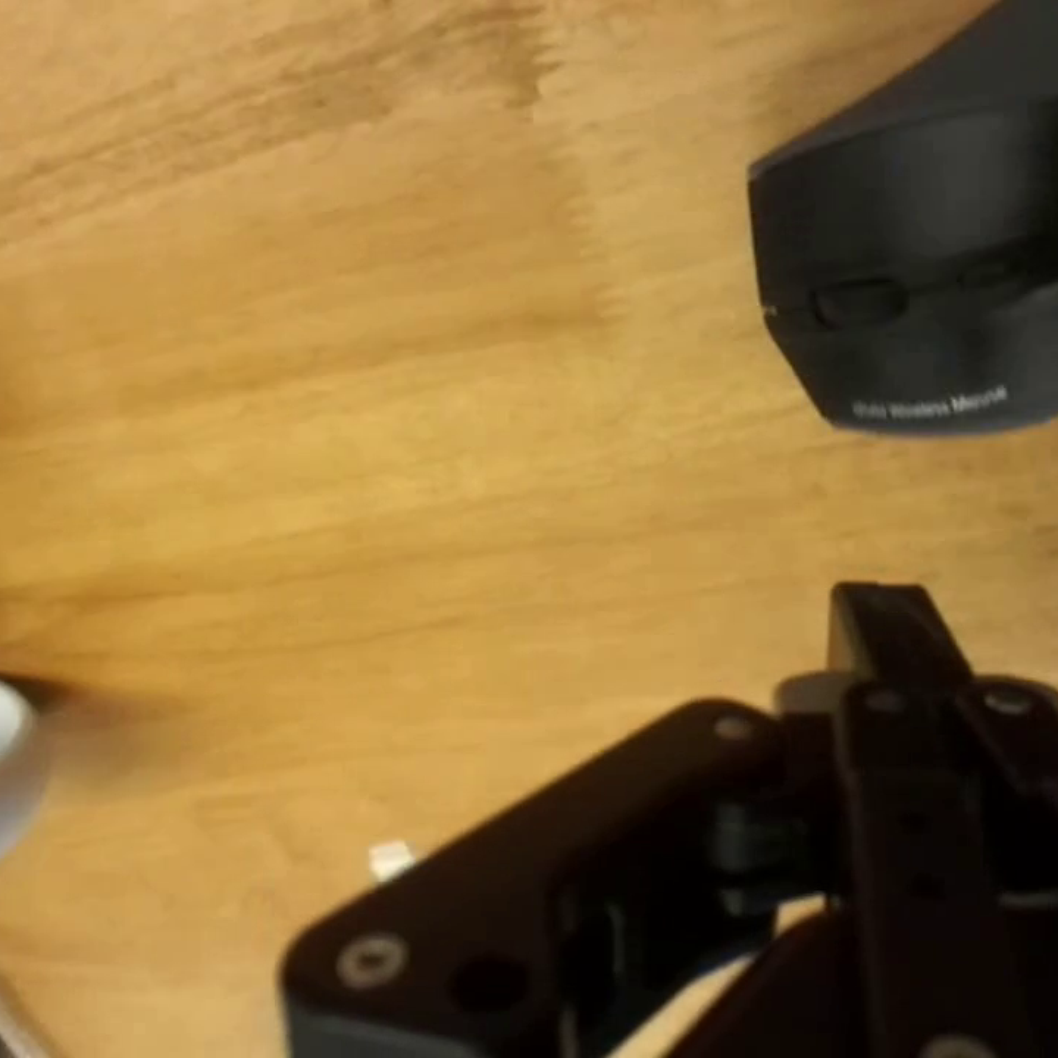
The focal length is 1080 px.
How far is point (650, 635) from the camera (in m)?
0.26
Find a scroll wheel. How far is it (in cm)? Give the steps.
Location: (860, 303)
Edge pixels: (812, 309), (907, 297)
Size in the image = √((907 − 812)² + (309 − 297)²) = 96 px
Physical size ≈ 1.6 cm
Depth = focal length × physical size ÷ size in the image = 1080 × 1.6 ÷ 96 = 18.0 cm
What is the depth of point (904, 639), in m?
0.15
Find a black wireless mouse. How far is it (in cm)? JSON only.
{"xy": [1030, 222], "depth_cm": 17.0}
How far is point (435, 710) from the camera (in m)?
0.28
